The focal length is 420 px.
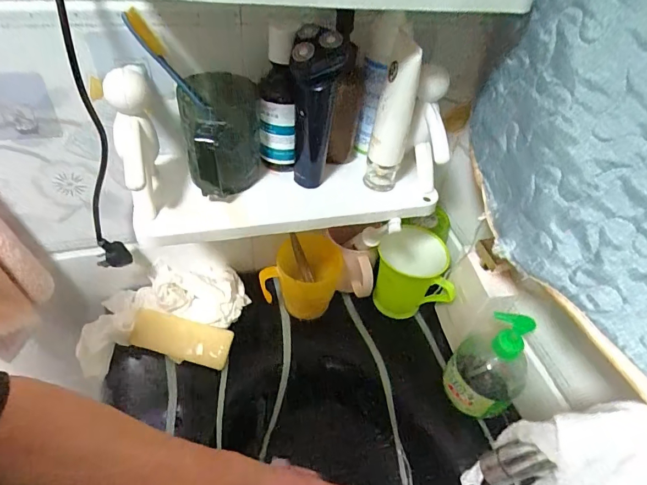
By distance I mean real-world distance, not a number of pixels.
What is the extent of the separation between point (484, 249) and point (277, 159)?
0.273 metres

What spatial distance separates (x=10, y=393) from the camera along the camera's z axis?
31.5 cm

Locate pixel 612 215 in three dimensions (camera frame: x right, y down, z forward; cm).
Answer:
(22.3, -2.1, 32.1)

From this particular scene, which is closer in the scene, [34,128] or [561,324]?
[34,128]

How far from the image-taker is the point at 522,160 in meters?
0.376

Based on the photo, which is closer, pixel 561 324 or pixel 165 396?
pixel 561 324

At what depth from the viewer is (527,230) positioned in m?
0.374

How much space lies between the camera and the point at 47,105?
39.9cm

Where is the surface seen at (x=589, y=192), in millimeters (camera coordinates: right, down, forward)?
(209, -39, 328)

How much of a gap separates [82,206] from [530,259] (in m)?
0.490

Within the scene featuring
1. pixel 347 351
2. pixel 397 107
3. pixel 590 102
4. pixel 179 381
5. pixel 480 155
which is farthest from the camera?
pixel 347 351

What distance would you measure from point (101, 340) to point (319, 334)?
0.938 ft

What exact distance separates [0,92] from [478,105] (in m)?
0.475

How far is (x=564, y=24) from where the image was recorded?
0.326m

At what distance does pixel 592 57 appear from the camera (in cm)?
31.4

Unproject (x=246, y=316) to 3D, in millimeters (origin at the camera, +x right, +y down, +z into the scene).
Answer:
(-109, 104, 589)

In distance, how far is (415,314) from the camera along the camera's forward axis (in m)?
0.630

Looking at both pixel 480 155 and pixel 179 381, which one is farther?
pixel 179 381

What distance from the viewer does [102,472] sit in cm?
33.3

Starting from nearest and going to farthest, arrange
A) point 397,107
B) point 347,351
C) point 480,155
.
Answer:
point 397,107 < point 480,155 < point 347,351

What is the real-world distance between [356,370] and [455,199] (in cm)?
30.2

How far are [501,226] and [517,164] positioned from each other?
6.2cm

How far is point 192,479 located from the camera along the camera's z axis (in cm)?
35.9
